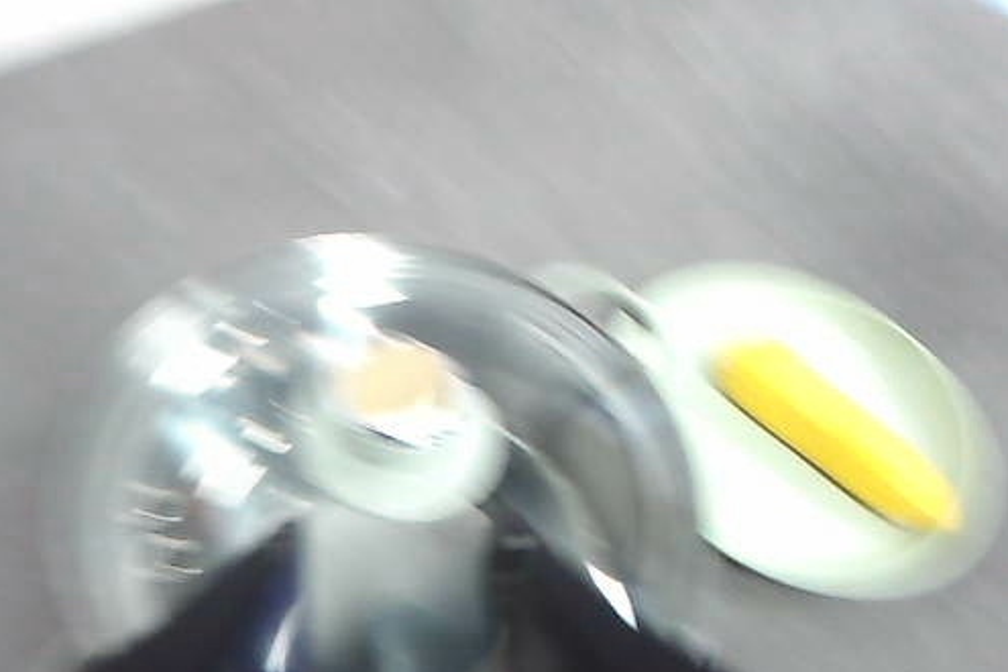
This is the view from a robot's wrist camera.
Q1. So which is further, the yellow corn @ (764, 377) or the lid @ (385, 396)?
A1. yellow corn

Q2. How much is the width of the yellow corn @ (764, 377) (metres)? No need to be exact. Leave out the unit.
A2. 0.04

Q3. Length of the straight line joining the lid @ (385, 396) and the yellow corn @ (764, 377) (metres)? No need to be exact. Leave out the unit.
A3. 0.30

